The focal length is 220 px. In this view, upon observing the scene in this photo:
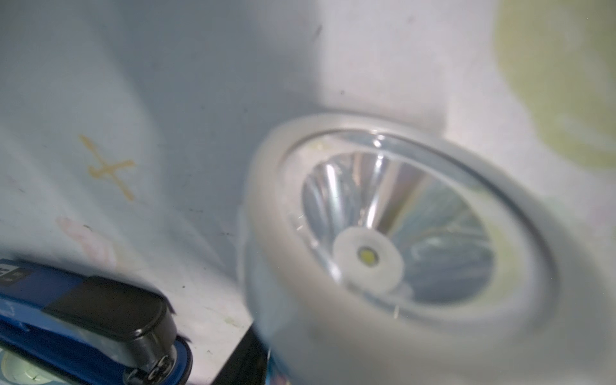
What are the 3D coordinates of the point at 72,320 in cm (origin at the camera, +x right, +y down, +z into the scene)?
(-12.5, 5.8, 11.3)

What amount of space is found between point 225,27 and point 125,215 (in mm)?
90

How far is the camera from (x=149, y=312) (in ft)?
0.385

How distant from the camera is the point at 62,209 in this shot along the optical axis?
106mm

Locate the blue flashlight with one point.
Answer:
[399,250]

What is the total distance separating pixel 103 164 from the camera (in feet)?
0.270

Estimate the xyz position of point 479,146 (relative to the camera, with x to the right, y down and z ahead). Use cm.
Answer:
(3.9, -1.2, 5.0)

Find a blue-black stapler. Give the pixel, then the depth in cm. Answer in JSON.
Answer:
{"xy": [83, 316], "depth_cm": 11.3}

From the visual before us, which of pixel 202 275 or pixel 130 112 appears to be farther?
pixel 202 275

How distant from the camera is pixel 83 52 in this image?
0.197ft

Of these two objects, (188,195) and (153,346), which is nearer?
(188,195)

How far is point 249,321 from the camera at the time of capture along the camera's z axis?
0.400ft

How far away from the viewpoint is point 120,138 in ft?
0.241

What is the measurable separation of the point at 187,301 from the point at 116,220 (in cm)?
5.7

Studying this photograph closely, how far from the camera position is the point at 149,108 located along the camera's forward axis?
6.4cm

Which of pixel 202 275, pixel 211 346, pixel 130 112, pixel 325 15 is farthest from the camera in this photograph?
pixel 211 346

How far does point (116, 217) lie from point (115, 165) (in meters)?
0.030

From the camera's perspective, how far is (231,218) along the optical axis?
0.081 metres

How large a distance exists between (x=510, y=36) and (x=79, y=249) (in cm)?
19.3
